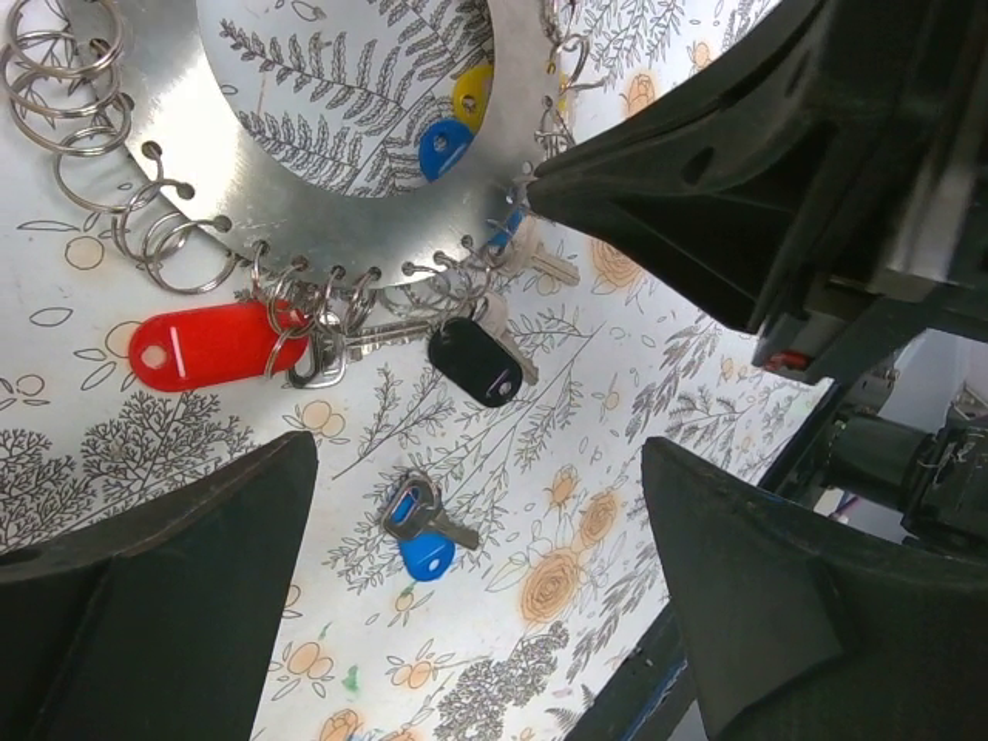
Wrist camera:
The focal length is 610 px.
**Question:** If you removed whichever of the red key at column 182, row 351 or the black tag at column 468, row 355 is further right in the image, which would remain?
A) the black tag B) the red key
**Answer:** B)

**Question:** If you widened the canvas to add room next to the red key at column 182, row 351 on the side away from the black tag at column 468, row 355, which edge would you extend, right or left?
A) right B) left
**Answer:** B)

